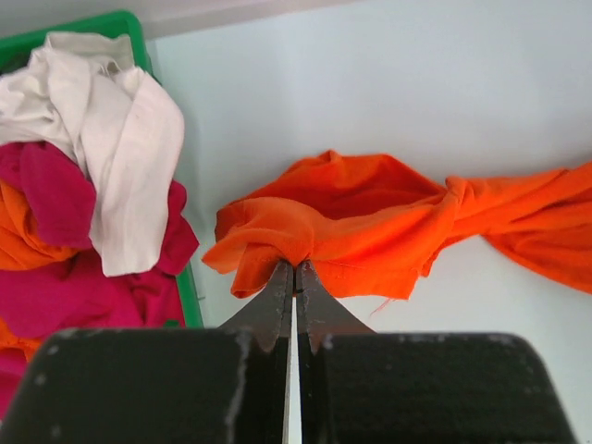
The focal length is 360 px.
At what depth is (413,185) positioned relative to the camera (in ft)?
1.269

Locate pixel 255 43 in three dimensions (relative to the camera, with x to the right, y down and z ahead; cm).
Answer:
(-5.1, -21.5, 42.6)

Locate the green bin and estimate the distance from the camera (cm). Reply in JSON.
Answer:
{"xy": [120, 20], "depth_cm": 37.6}

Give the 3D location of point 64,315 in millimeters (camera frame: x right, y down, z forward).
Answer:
(-193, 75, 294)

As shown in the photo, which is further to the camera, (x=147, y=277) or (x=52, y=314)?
(x=147, y=277)

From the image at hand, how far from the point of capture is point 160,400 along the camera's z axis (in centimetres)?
3.1

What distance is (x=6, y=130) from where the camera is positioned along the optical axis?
29.5cm

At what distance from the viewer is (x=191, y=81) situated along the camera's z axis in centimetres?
42.4

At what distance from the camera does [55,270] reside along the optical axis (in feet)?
0.924

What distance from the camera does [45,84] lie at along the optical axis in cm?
30.2

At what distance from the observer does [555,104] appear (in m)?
0.405

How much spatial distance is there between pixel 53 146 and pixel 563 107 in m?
0.512

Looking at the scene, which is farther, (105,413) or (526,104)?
(526,104)

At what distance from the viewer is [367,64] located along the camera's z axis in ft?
1.374

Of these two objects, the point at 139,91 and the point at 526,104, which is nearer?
the point at 139,91

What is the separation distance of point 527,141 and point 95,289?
46.3cm

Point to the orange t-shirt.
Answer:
[370,222]

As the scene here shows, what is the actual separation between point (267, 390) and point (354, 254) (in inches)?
5.21

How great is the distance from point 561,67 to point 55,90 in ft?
1.690
